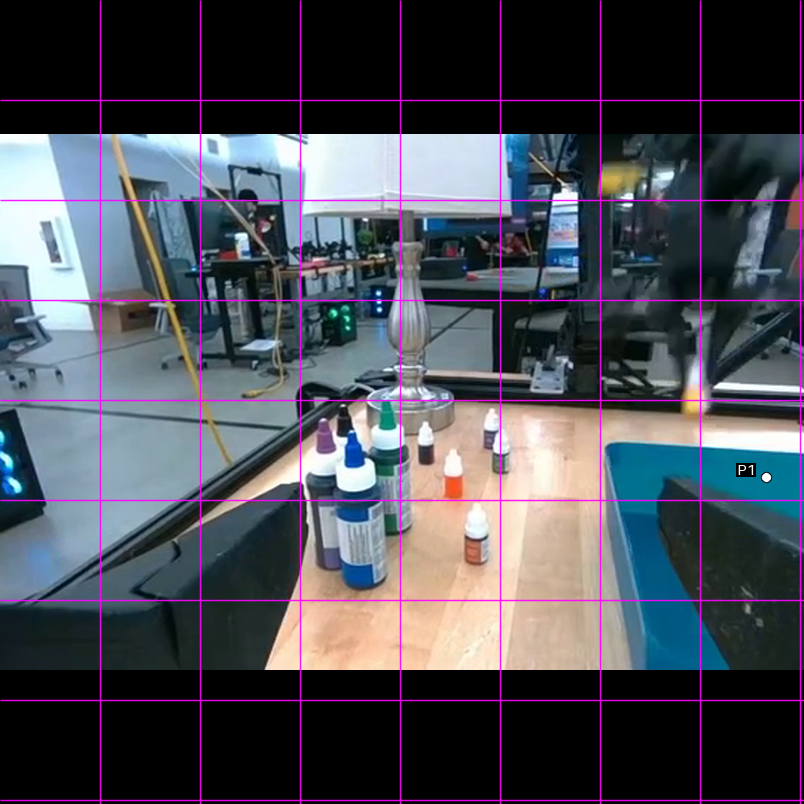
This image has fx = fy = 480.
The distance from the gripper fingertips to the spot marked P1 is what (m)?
About 0.392 metres
